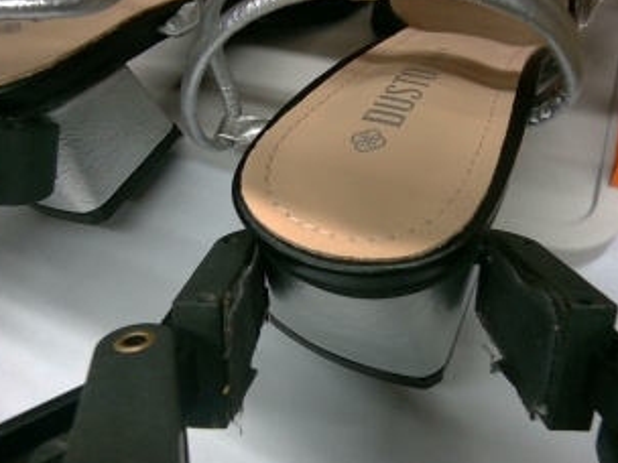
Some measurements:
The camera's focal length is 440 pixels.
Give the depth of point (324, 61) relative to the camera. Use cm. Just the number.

19.5

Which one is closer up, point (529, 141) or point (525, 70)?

point (525, 70)

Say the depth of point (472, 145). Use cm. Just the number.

8.8

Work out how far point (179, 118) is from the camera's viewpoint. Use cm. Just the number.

19.1

